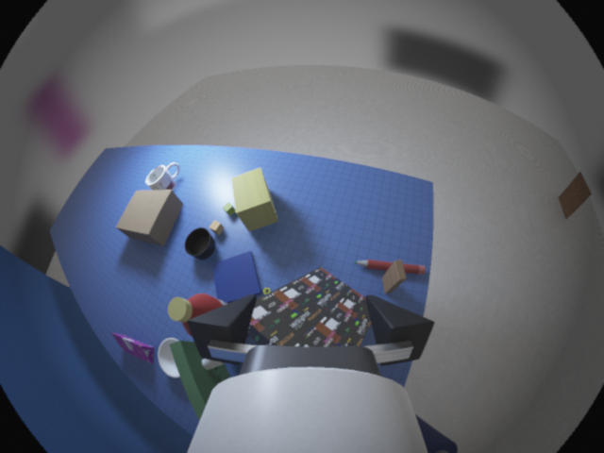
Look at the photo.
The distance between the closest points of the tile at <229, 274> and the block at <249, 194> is 5.3 centimeters.
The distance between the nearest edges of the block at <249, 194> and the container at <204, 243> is 8.0 centimeters.
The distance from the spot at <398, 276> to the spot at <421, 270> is 11.0 centimeters.
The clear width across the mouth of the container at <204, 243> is 6.9 centimeters.
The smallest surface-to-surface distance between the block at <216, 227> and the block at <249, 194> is 5.7 centimeters.
